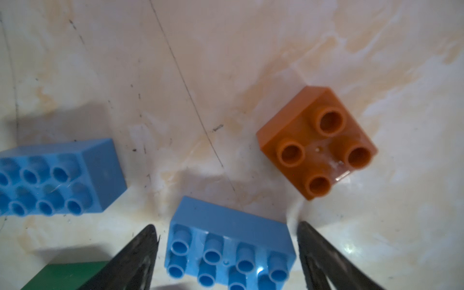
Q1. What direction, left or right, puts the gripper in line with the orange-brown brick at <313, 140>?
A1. Right

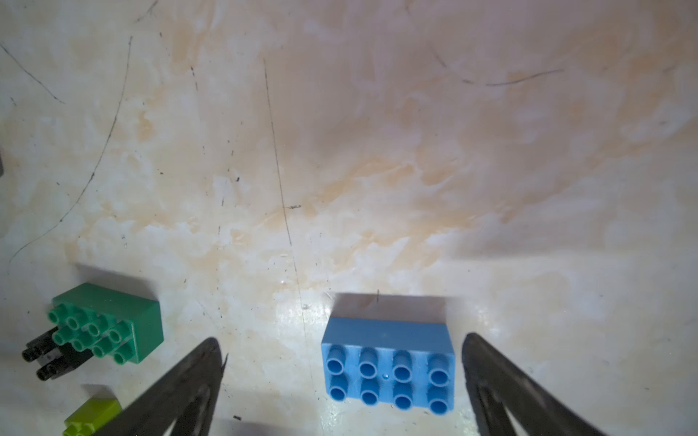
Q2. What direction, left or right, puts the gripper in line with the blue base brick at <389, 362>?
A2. Right

